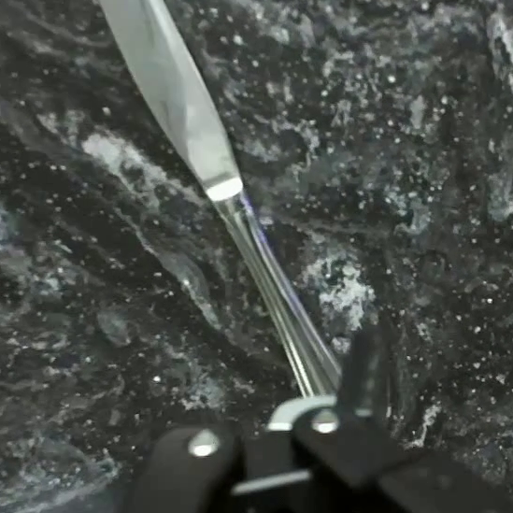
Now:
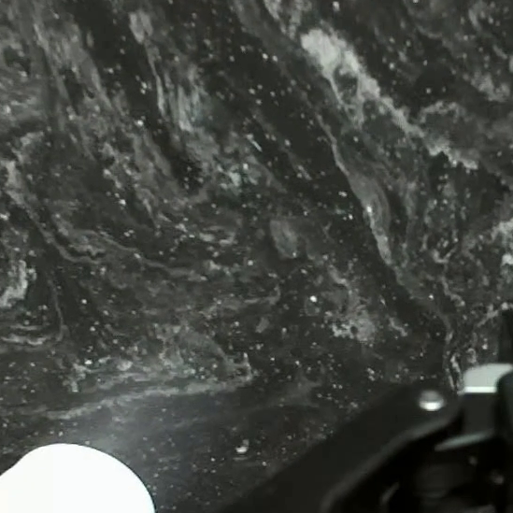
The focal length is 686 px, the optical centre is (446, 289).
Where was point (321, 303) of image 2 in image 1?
[166, 381]
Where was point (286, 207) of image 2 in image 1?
[108, 299]
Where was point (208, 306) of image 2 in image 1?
[57, 411]
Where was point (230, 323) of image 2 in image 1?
[82, 423]
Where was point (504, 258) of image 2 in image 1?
[321, 297]
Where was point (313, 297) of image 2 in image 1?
[156, 377]
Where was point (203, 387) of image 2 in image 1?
[71, 494]
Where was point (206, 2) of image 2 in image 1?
out of view
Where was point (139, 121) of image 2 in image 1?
out of view
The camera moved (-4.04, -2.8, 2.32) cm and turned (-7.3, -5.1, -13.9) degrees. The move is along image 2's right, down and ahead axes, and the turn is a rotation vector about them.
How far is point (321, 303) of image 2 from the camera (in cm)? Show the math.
Match in image 1: (166, 381)
Lens distortion: small
Without the rotation = (166, 381) rotated by (7.3, 5.1, 13.9) degrees = (232, 232)
Disparity in x = 232 - 321 = -89 px
Pixels from centre = 232 - 446 = -214 px
Depth = (focal length * move right - pixels from centre * move ahead) / disparity = (686 * (-4.04) - (-214) * 2.32) / (-89) = (-2771.44 - (-496.48)) / (-89) = -2274.96 / (-89) = 25.6 cm
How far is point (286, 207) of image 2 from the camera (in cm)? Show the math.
Match in image 1: (108, 299)
Lens distortion: small
Without the rotation = (108, 299) rotated by (7.3, 5.1, 13.9) degrees = (194, 141)
Disparity in x = 194 - 286 = -92 px
Pixels from centre = 194 - 446 = -252 px
Depth = (focal length * move right - pixels from centre * move ahead) / disparity = (686 * (-4.04) - (-252) * 2.32) / (-92) = (-2771.44 - (-584.64)) / (-92) = -2186.8 / (-92) = 23.8 cm
